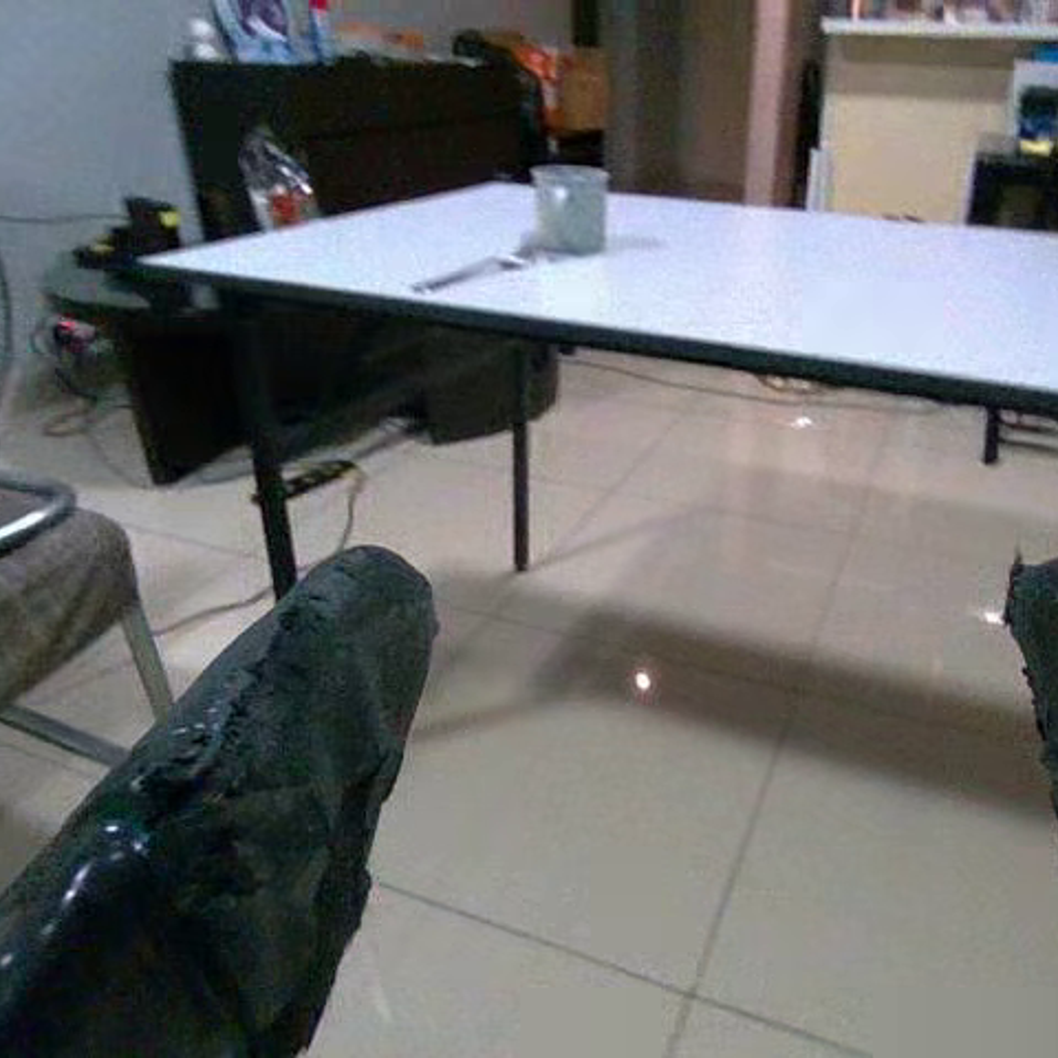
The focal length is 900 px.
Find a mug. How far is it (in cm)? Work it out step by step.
Location: (569, 192)
Opposite edges: (536, 210), (605, 210)
Size in the image = 605 - 536 = 69 px
Physical size: about 7.1 cm
Distance from the camera = focal length * physical size / size in the image = 900 * 7.1 / 69 = 92.6 cm
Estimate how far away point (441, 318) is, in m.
0.766
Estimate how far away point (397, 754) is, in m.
0.089
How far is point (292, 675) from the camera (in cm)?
7.2
